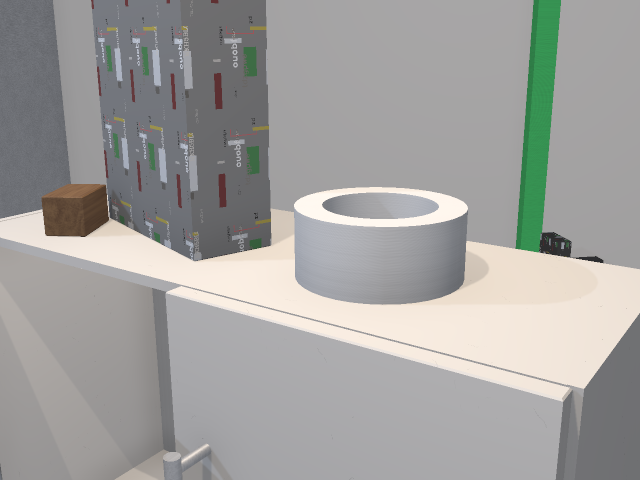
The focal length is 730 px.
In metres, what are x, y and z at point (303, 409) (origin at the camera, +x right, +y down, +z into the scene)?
(-0.009, 0.096, 0.415)

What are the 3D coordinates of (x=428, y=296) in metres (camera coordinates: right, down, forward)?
(0.066, 0.034, 0.442)

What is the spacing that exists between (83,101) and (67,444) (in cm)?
359.8

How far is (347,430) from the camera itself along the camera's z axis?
400 mm

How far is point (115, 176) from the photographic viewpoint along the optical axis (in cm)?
61.4

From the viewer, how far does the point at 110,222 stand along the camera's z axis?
62.8cm

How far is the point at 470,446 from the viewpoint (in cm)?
35.7

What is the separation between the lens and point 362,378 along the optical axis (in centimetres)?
38.5

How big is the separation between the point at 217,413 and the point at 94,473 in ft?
1.235

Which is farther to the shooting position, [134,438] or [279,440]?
[134,438]

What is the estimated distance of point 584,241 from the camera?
351.5 centimetres

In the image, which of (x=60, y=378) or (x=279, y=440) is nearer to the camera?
(x=279, y=440)

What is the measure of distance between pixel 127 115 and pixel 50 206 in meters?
0.095

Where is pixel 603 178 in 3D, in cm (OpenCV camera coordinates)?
(132.4, -28.7, 341.6)

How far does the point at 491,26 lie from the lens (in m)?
3.369

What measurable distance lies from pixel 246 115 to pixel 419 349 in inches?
8.99

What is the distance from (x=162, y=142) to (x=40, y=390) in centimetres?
30.9

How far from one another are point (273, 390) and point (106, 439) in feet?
1.368

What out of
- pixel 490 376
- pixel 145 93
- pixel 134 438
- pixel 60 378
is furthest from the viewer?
pixel 134 438

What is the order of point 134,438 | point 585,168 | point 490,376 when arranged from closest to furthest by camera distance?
point 490,376 < point 134,438 < point 585,168

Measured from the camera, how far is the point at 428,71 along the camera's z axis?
3.498m

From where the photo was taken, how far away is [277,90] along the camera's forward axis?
3721 mm
